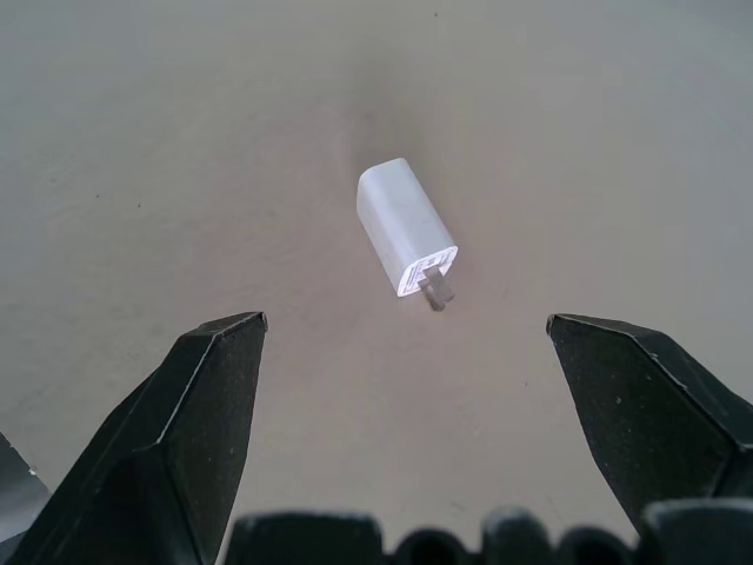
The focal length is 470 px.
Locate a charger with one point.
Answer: (x=407, y=230)
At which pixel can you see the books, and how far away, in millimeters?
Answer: I can't tell, because I don't see any books.
